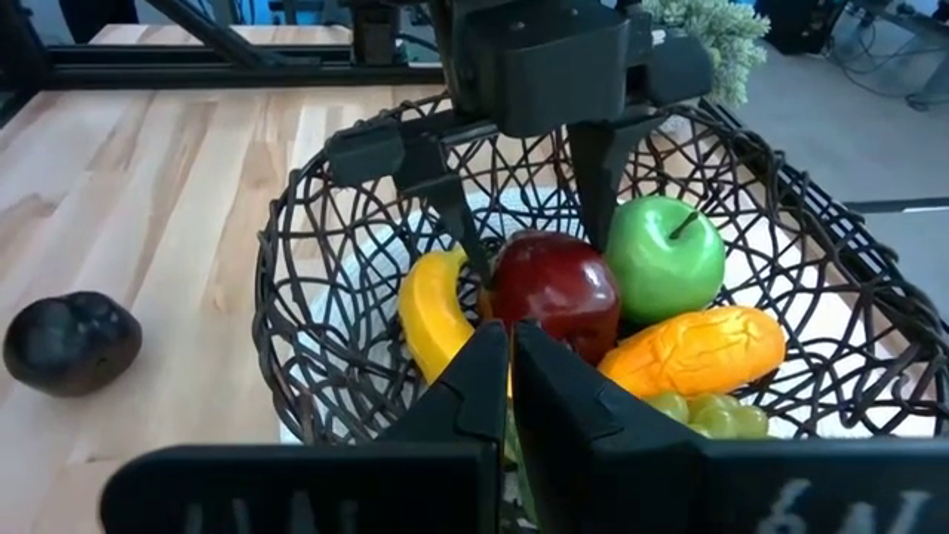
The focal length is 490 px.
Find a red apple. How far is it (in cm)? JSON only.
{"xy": [552, 279], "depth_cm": 25.4}
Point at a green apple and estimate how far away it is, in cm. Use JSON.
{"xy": [663, 257], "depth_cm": 27.3}
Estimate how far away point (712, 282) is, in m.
0.27
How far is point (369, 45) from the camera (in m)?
0.54
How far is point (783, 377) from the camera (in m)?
0.27
